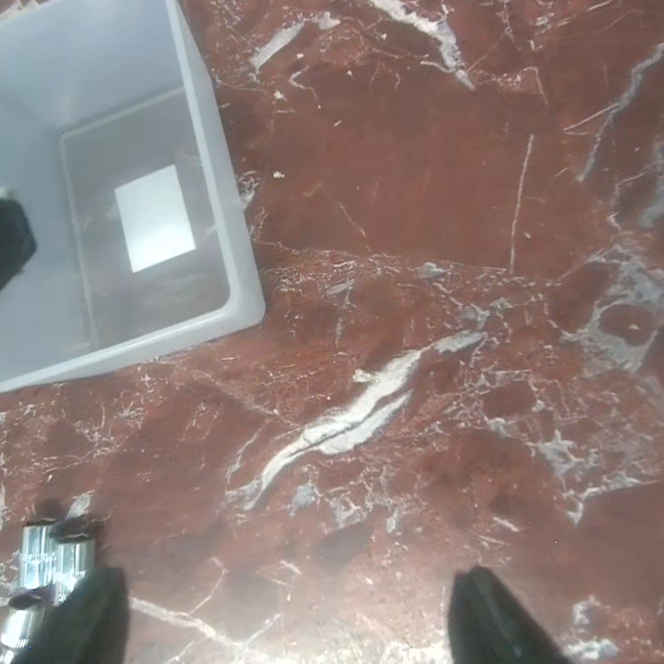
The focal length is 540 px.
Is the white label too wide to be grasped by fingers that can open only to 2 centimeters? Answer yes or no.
yes
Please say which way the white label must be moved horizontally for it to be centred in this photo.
right
